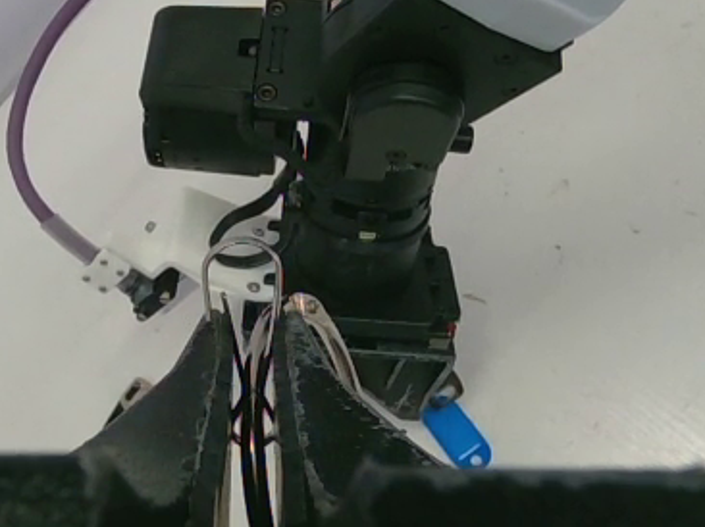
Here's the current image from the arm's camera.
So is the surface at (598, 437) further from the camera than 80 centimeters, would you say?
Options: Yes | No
No
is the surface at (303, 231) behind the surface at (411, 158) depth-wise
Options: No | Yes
Yes
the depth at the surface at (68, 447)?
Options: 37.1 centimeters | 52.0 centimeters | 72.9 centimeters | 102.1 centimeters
52.0 centimeters
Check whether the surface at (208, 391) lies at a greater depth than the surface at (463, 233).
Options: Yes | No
No
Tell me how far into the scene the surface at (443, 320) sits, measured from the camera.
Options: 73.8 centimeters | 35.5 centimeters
35.5 centimeters
